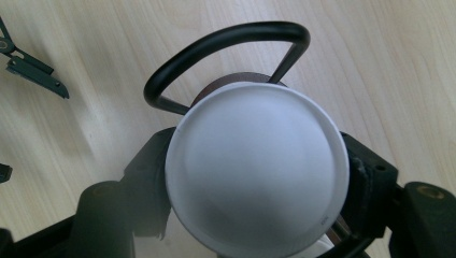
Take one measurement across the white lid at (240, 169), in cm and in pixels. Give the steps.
True size ≈ 5.6 cm
Endpoints: (166, 169), (347, 169)
Size in pixels = 347 - 166 = 181 px
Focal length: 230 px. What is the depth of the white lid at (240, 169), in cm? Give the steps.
Distance from the camera = focal length · true size / size in pixels = 230 · 5.6 / 181 = 7.1 cm
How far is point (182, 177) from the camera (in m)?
0.073
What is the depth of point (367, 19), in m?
0.200
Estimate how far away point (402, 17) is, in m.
0.199
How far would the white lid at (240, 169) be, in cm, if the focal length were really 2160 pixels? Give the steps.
Distance from the camera = focal length · true size / size in pixels = 2160 · 5.6 / 181 = 66.8 cm
